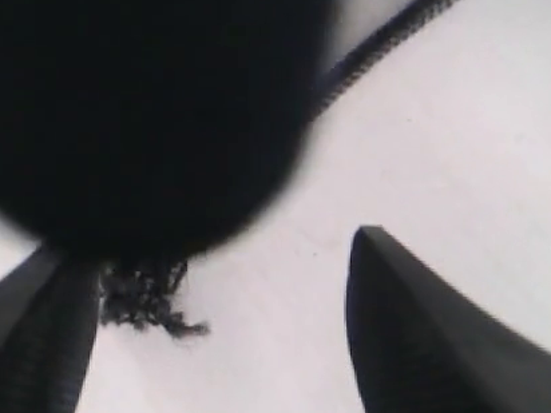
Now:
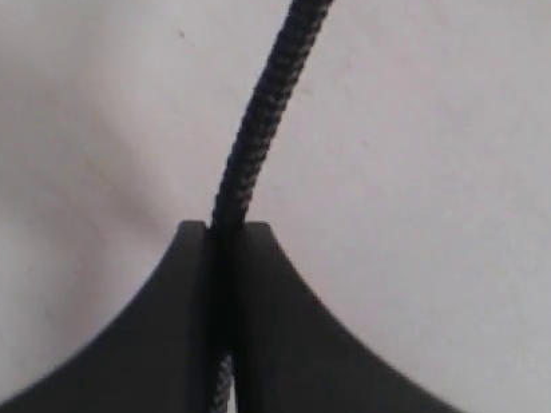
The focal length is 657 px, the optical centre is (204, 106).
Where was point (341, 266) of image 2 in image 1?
out of view
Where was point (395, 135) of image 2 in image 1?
out of view
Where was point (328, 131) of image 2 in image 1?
out of view
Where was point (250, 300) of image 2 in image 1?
on the gripper
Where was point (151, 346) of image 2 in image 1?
on the gripper
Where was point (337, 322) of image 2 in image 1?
on the gripper
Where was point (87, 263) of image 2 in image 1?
out of view
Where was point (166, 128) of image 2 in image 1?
out of view
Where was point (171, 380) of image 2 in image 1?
on the gripper
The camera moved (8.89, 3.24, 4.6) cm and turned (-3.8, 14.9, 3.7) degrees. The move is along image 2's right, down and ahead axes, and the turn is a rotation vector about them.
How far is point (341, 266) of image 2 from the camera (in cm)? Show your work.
Match in image 1: out of view, so can't triangulate
Depth by eye ≈ 13.8 cm
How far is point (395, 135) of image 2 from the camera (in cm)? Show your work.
Match in image 1: out of view, so can't triangulate
Depth by eye ≈ 13.6 cm
